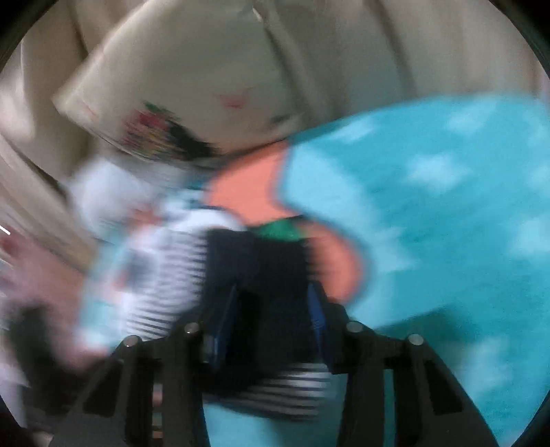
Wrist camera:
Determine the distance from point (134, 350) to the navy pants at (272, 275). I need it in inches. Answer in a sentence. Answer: The 3D distance between point (134, 350) and the navy pants at (272, 275) comes to 4.5in.
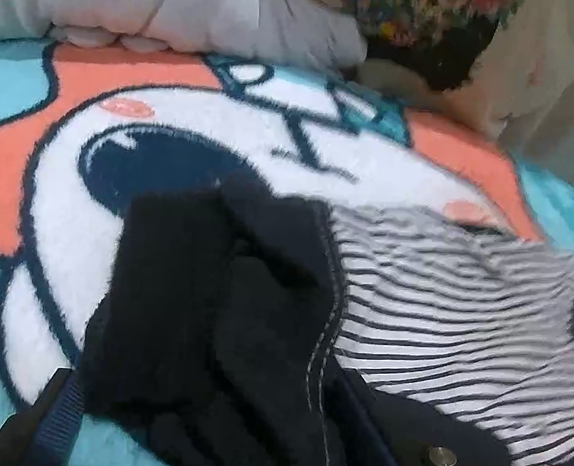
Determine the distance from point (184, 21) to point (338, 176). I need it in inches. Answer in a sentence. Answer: The 3D distance between point (184, 21) and point (338, 176) comes to 6.3in.
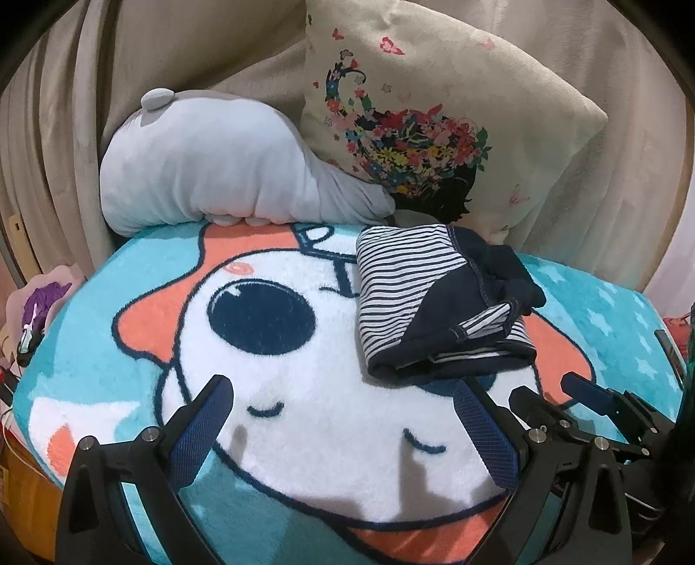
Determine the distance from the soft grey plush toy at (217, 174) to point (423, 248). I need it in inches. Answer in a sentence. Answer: The 3D distance between the soft grey plush toy at (217, 174) and point (423, 248) comes to 9.3in.
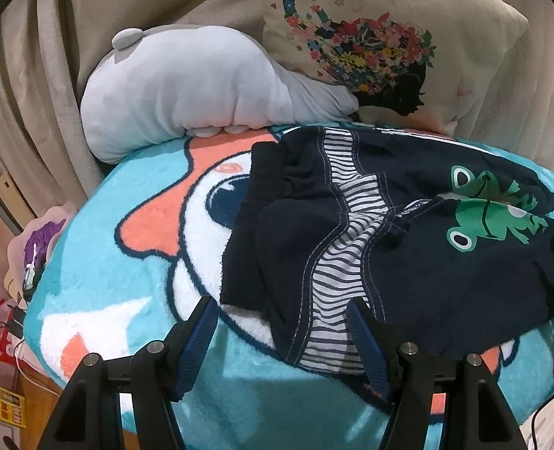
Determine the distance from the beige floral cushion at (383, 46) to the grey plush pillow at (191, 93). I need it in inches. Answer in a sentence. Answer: The 3D distance between the beige floral cushion at (383, 46) and the grey plush pillow at (191, 93) comes to 9.5in.
